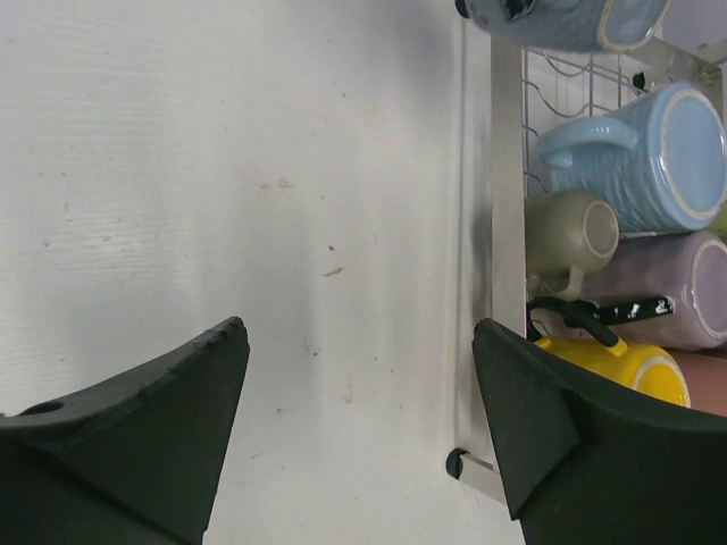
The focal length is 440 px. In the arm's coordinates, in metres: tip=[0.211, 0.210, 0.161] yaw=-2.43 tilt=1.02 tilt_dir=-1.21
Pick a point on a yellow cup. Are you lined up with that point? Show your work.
Yellow cup: at (642, 368)
Going straight down, the gripper lands at: (250, 314)
Gap right in the picture ~ 0.194 m
Gap up in the picture ~ -0.031 m
Picture right, in the arm's axes = (cos(yaw), sin(yaw)) = (cos(-2.43), sin(-2.43)) = (-0.757, -0.653)
Picture up, in the arm's axes = (-sin(yaw), cos(yaw)) = (0.653, -0.757)
Move = gap right * picture right + gap up * picture up = 0.194 * (-0.757, -0.653) + (-0.031) * (0.653, -0.757) = (-0.167, -0.103) m
Target = tip + move = (0.211, 0.210) + (-0.167, -0.103) = (0.044, 0.107) m
Distance to move = sqrt((-0.167)**2 + (-0.103)**2) = 0.196 m
Lined up (within 0.02 m)? 0.196 >= 0.02, so no
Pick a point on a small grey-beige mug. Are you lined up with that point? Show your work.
Small grey-beige mug: at (571, 226)
Going straight down, the gripper lands at: (250, 314)
Gap right in the picture ~ 0.184 m
Gap up in the picture ~ 0.057 m
Picture right, in the arm's axes = (cos(yaw), sin(yaw)) = (cos(-2.43), sin(-2.43)) = (-0.757, -0.653)
Picture up, in the arm's axes = (-sin(yaw), cos(yaw)) = (0.653, -0.757)
Move = gap right * picture right + gap up * picture up = 0.184 * (-0.757, -0.653) + 0.057 * (0.653, -0.757) = (-0.102, -0.163) m
Target = tip + move = (0.211, 0.210) + (-0.102, -0.163) = (0.109, 0.047) m
Distance to move = sqrt((-0.102)**2 + (-0.163)**2) = 0.192 m
Lined up (within 0.02 m)? 0.192 >= 0.02, so no
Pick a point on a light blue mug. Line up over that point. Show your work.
Light blue mug: at (652, 156)
Going straight down, the gripper lands at: (250, 314)
Gap right in the picture ~ 0.221 m
Gap up in the picture ~ 0.100 m
Picture right, in the arm's axes = (cos(yaw), sin(yaw)) = (cos(-2.43), sin(-2.43)) = (-0.757, -0.653)
Picture up, in the arm's axes = (-sin(yaw), cos(yaw)) = (0.653, -0.757)
Move = gap right * picture right + gap up * picture up = 0.221 * (-0.757, -0.653) + 0.100 * (0.653, -0.757) = (-0.102, -0.220) m
Target = tip + move = (0.211, 0.210) + (-0.102, -0.220) = (0.109, -0.010) m
Distance to move = sqrt((-0.102)**2 + (-0.220)**2) = 0.242 m
Lined up before the move (within 0.02 m)? 0.242 >= 0.02, so no
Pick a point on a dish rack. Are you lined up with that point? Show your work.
Dish rack: at (592, 84)
Going straight down, the gripper lands at: (250, 314)
Gap right in the picture ~ 0.341 m
Gap up in the picture ~ 0.227 m
Picture right, in the arm's axes = (cos(yaw), sin(yaw)) = (cos(-2.43), sin(-2.43)) = (-0.757, -0.653)
Picture up, in the arm's axes = (-sin(yaw), cos(yaw)) = (0.653, -0.757)
Move = gap right * picture right + gap up * picture up = 0.341 * (-0.757, -0.653) + 0.227 * (0.653, -0.757) = (-0.110, -0.395) m
Target = tip + move = (0.211, 0.210) + (-0.110, -0.395) = (0.101, -0.185) m
Distance to move = sqrt((-0.110)**2 + (-0.395)**2) = 0.410 m
Lined up (within 0.02 m)? 0.410 >= 0.02, so no
